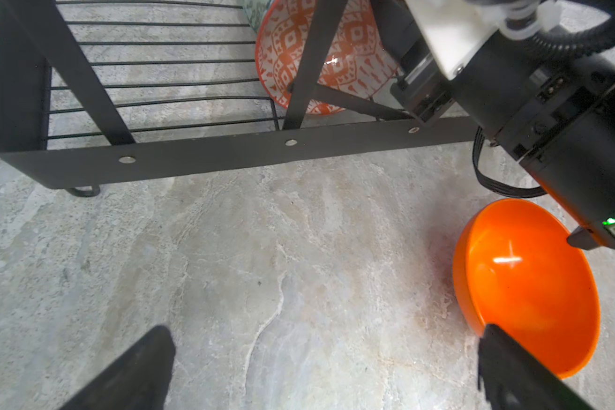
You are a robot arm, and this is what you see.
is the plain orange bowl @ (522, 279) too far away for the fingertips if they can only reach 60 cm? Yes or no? no
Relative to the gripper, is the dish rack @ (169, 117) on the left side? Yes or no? yes
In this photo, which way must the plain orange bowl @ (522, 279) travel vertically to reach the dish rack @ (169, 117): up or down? up
